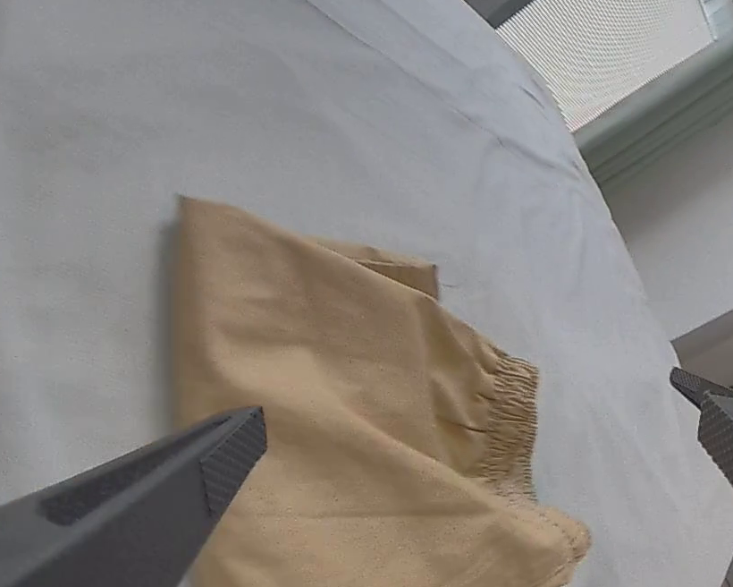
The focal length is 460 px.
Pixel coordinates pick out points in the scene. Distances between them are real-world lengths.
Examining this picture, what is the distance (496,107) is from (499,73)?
0.222m

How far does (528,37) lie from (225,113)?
1365mm

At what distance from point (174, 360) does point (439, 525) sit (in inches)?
5.87

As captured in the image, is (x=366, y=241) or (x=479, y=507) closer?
(x=479, y=507)

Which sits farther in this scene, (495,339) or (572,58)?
(572,58)

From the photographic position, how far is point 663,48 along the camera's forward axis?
53.07 inches

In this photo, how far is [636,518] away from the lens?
46.7 cm

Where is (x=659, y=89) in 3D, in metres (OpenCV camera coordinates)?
(1.104, -0.745, 1.406)

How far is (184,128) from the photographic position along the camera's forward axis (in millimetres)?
281

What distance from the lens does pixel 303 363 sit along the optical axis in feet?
0.786

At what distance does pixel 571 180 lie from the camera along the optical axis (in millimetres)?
983

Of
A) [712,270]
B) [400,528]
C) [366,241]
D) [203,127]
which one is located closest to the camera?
[400,528]

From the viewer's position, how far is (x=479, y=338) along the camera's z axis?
33.5cm

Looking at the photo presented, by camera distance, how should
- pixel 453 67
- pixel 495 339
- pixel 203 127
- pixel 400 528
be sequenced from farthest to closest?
pixel 453 67, pixel 495 339, pixel 203 127, pixel 400 528

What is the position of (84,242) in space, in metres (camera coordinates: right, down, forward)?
(-0.139, -0.019, 0.217)

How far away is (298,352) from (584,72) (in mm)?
1670

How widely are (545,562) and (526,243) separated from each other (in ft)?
1.413

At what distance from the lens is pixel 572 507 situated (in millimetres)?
394

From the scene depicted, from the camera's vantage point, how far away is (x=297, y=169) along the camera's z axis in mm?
341

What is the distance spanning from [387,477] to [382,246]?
0.198 m

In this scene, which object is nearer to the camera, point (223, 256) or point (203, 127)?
point (223, 256)

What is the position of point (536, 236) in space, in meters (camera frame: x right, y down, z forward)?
(0.242, -0.076, 0.632)

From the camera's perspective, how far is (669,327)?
1705 mm
